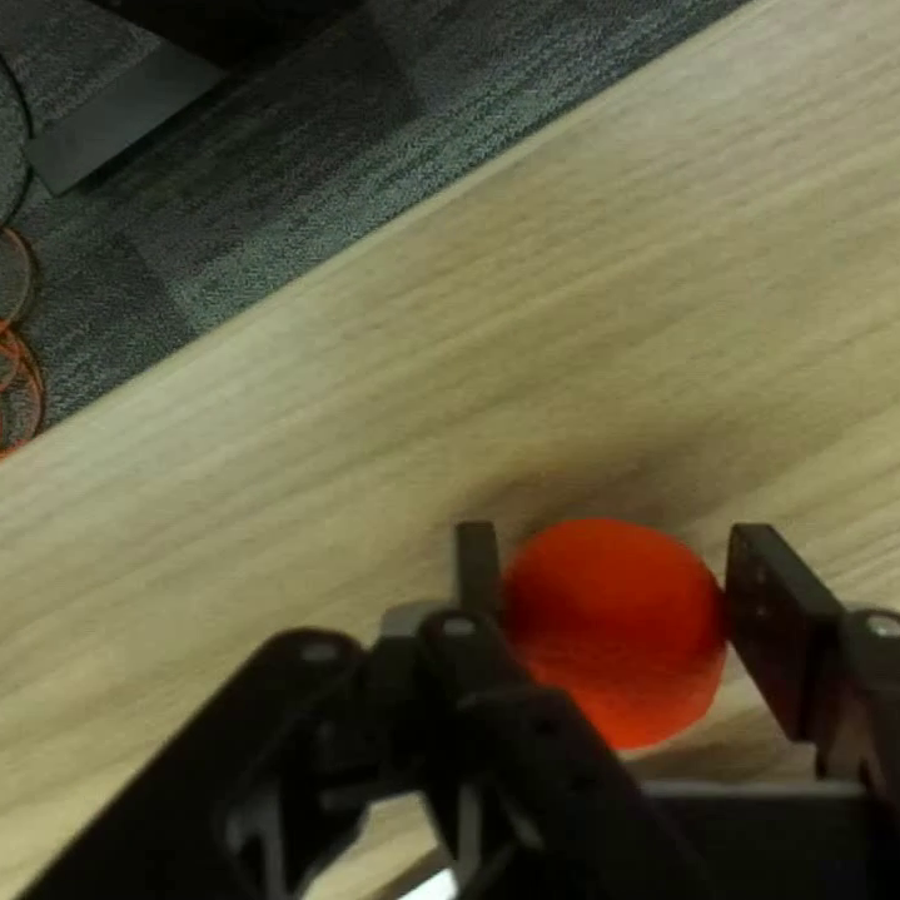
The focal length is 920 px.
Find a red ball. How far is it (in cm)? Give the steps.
Position in the image: (621, 623)
Opposite edges: (531, 537), (711, 702)
Apparent size = √((711 − 531)² + (702 − 537)²) = 244 px
Physical size ≈ 4.4 cm
Distance = focal length × physical size / apparent size = 920 × 4.4 / 244 = 16.6 cm
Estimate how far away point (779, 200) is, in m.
0.17
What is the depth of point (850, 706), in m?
0.11
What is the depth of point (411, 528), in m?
0.19
